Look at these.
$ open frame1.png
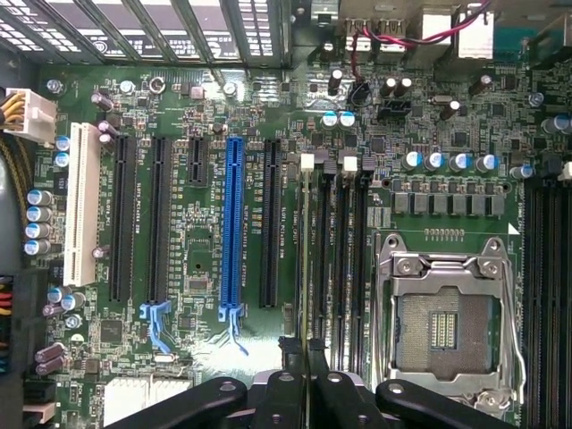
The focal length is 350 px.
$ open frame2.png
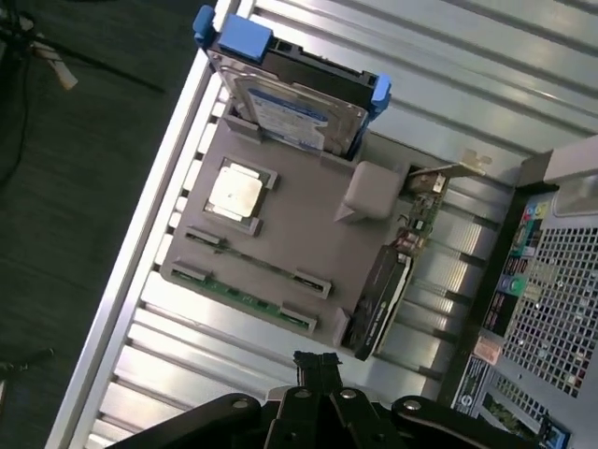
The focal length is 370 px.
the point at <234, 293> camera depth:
34.5cm
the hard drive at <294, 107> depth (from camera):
24.8cm
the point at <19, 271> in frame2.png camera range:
123.8cm
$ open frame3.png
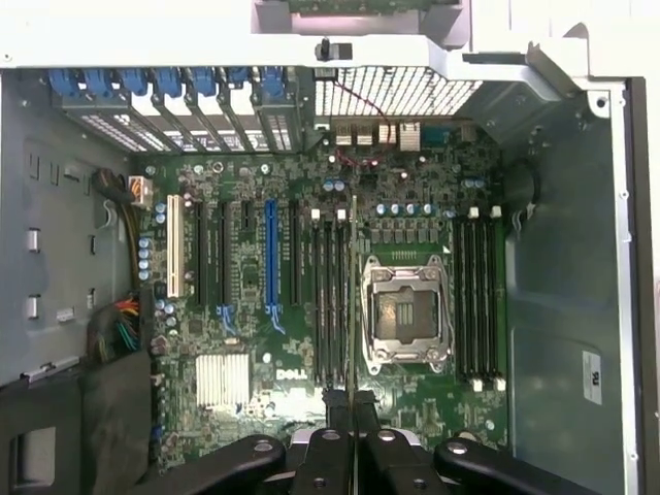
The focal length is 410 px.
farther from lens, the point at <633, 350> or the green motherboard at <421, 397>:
The green motherboard at <421, 397>
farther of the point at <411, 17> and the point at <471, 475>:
The point at <411, 17>
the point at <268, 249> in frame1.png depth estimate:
19.2cm
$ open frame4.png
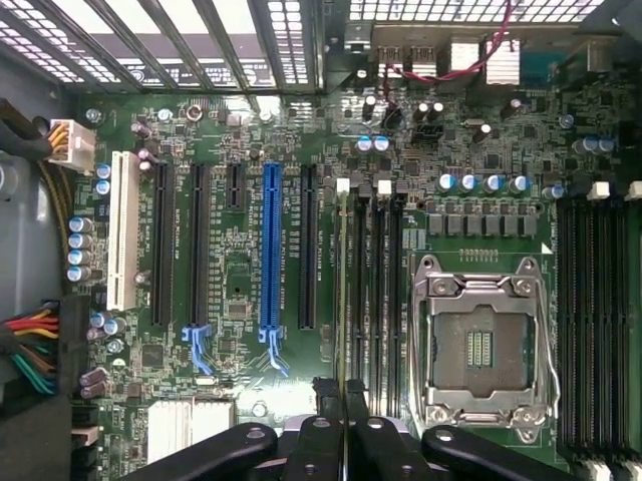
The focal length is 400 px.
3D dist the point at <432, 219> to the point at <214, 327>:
13.6cm
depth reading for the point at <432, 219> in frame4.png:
21.9cm
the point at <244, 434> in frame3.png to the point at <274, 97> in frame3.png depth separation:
10.0cm
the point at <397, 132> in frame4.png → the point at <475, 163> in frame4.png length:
4.8cm
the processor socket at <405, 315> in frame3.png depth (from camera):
35.6cm
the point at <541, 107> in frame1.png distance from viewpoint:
19.6cm
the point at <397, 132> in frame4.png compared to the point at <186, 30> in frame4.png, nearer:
The point at <186, 30> in frame4.png
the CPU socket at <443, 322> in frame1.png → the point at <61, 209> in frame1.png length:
22.1cm
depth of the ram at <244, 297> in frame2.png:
34.3cm
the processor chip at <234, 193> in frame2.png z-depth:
34.7cm
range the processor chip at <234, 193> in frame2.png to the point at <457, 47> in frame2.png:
26.9cm
